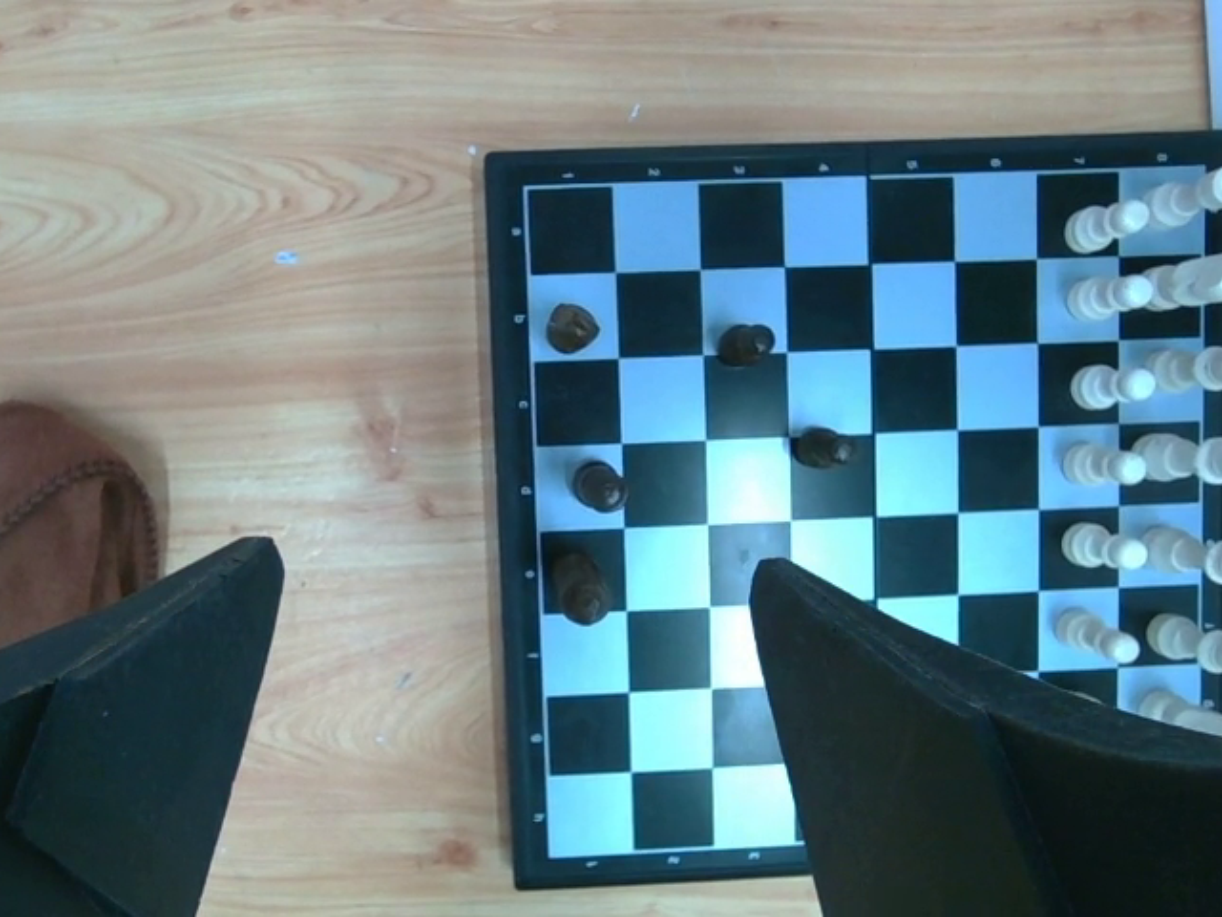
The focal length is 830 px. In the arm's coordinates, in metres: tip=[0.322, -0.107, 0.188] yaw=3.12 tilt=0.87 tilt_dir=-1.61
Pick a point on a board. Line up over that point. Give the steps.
Board: at (875, 247)
Where the gripper would land: (508, 514)
Gap right in the image ~ 0.135 m
Gap up in the image ~ 0.102 m
Image right, in the arm's axes = (cos(yaw), sin(yaw)) = (cos(3.12), sin(3.12)) = (-1.000, 0.022)
Image up, in the arm's axes = (-sin(yaw), cos(yaw)) = (-0.022, -1.000)
Move = gap right * image right + gap up * image up = 0.135 * (-1.000, 0.022) + 0.102 * (-0.022, -1.000) = (-0.137, -0.099) m
Target = tip + move = (0.322, -0.107) + (-0.137, -0.099) = (0.185, -0.206) m
Distance to move = sqrt((-0.137)**2 + (-0.099)**2) = 0.169 m
Lined up already (within 0.02 m)? 0.169 >= 0.02, so no
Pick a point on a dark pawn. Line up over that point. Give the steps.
Dark pawn: at (594, 482)
Where the gripper would land: (508, 514)
Gap right in the image ~ 0.030 m
Gap up in the image ~ 0.013 m
Image right, in the arm's axes = (cos(yaw), sin(yaw)) = (cos(3.12), sin(3.12)) = (-1.000, 0.022)
Image up, in the arm's axes = (-sin(yaw), cos(yaw)) = (-0.022, -1.000)
Move = gap right * image right + gap up * image up = 0.030 * (-1.000, 0.022) + 0.013 * (-0.022, -1.000) = (-0.030, -0.012) m
Target = tip + move = (0.322, -0.107) + (-0.030, -0.012) = (0.292, -0.119) m
Distance to move = sqrt((-0.030)**2 + (-0.012)**2) = 0.032 m
Lined up already (within 0.02 m)? 0.032 >= 0.02, so no
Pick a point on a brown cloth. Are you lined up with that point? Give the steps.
Brown cloth: at (33, 545)
Where the gripper would land: (508, 514)
Gap right in the image ~ -0.164 m
Gap up in the image ~ -0.014 m
Image right, in the arm's axes = (cos(yaw), sin(yaw)) = (cos(3.12), sin(3.12)) = (-1.000, 0.022)
Image up, in the arm's axes = (-sin(yaw), cos(yaw)) = (-0.022, -1.000)
Move = gap right * image right + gap up * image up = -0.164 * (-1.000, 0.022) + (-0.014) * (-0.022, -1.000) = (0.164, 0.010) m
Target = tip + move = (0.322, -0.107) + (0.164, 0.010) = (0.486, -0.097) m
Distance to move = sqrt(0.164**2 + 0.010**2) = 0.164 m
Lined up (within 0.02 m)? 0.164 >= 0.02, so no
